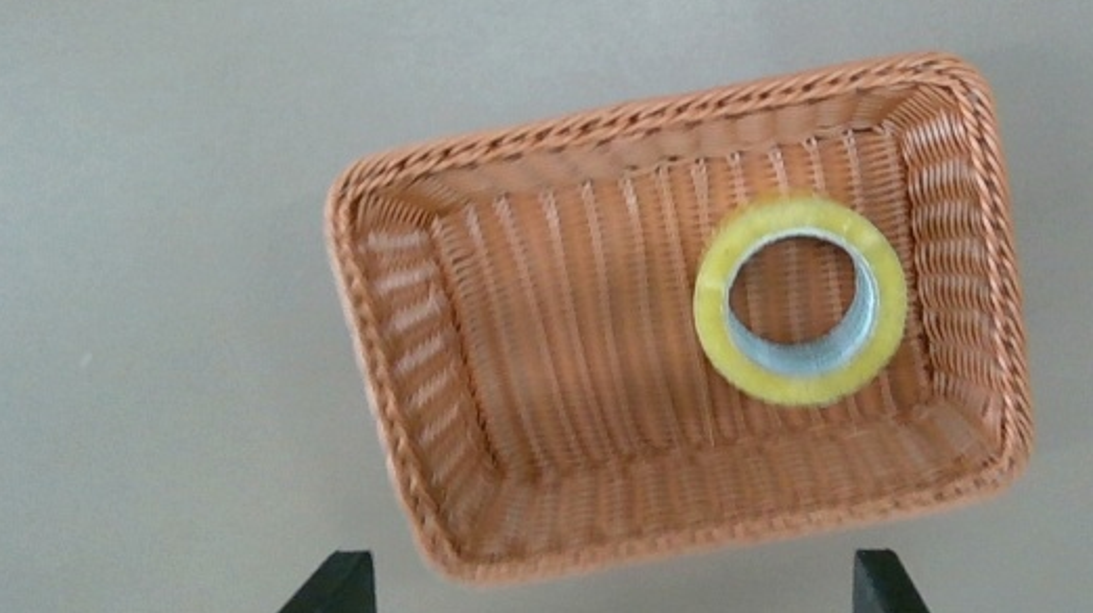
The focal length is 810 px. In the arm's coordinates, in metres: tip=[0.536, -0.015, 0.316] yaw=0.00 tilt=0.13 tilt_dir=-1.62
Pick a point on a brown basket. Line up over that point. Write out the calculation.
Brown basket: at (562, 425)
Spot straight below the gripper: (653, 251)
Error right in the picture ≈ -0.058 m
Error up in the picture ≈ -0.106 m
Picture right, in the arm's axes = (cos(yaw), sin(yaw)) = (cos(0.00), sin(0.00)) = (1.000, 0.000)
Picture up, in the arm's axes = (-sin(yaw), cos(yaw)) = (0.000, 1.000)
Move = error right × picture right + error up × picture up = -0.058 × (1.000, 0.000) + (-0.106) × (0.000, 1.000) = (-0.058, -0.106) m
Goal = tip + move = (0.536, -0.015) + (-0.058, -0.106) = (0.478, -0.121) m
Distance to move = √((-0.058)² + (-0.106)²) = 0.121 m
Lined up before the move (within 0.02 m)? 0.121 ≥ 0.02, so no
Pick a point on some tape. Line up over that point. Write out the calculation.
Tape: at (813, 373)
Spot straight below the gripper: (653, 251)
Error right in the picture ≈ 0.087 m
Error up in the picture ≈ -0.060 m
Picture right, in the arm's axes = (cos(yaw), sin(yaw)) = (cos(0.00), sin(0.00)) = (1.000, 0.000)
Picture up, in the arm's axes = (-sin(yaw), cos(yaw)) = (0.000, 1.000)
Move = error right × picture right + error up × picture up = 0.087 × (1.000, 0.000) + (-0.060) × (0.000, 1.000) = (0.087, -0.060) m
Goal = tip + move = (0.536, -0.015) + (0.087, -0.060) = (0.623, -0.075) m
Distance to move = √(0.087² + (-0.060)²) = 0.106 m
Lined up before the move (within 0.02 m)? 0.106 ≥ 0.02, so no
